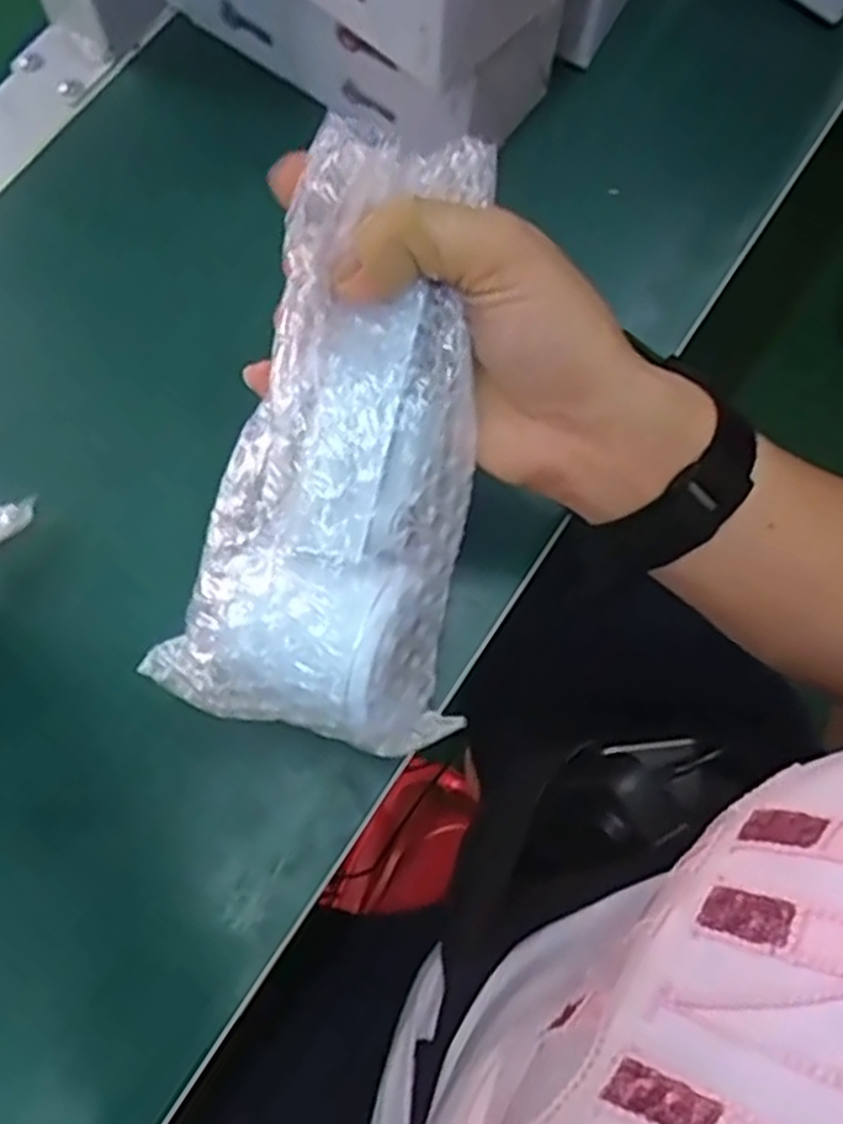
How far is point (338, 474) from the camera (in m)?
0.250
